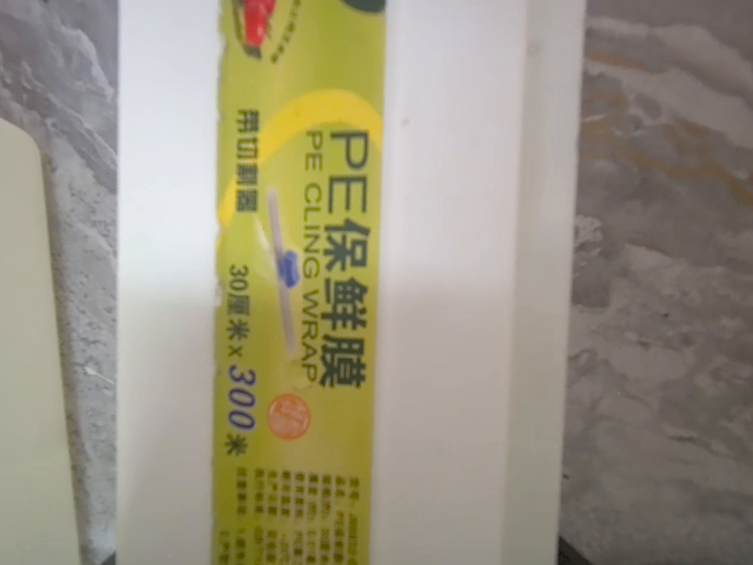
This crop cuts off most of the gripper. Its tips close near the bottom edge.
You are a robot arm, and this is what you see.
the yellow-green label at <298, 293> distance from viewpoint: 0.065 metres
the yellow-green label at <298, 293> left/right from fingers: Left 0.008 metres
